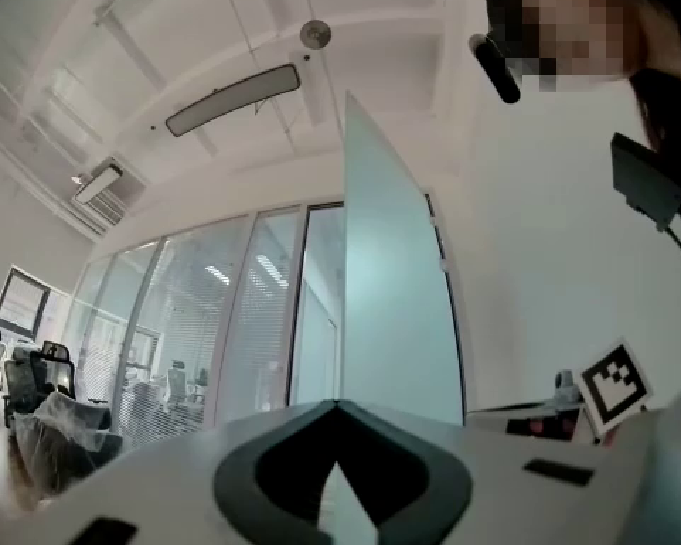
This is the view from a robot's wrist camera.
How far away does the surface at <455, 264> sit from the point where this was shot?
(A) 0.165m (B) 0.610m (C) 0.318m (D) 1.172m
(D)
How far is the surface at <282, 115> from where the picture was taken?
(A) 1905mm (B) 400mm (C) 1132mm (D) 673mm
(A)
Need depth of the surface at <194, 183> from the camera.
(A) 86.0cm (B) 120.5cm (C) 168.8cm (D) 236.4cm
(D)
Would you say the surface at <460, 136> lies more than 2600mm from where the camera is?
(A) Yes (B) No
(B)
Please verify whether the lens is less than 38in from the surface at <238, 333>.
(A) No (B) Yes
(A)
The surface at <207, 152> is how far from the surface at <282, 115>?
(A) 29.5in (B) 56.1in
(B)
